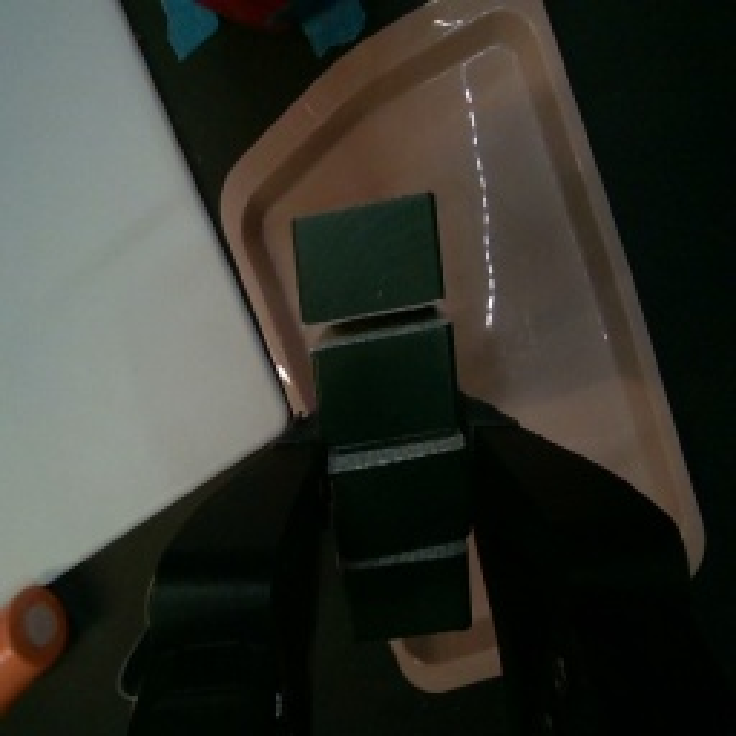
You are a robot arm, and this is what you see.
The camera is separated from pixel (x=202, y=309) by 0.23 m.
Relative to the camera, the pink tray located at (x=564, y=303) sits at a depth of 0.21 m.
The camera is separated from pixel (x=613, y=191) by 0.20 m.
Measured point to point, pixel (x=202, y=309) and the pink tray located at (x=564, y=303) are 0.17 m apart.
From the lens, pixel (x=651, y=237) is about 0.20 m away.
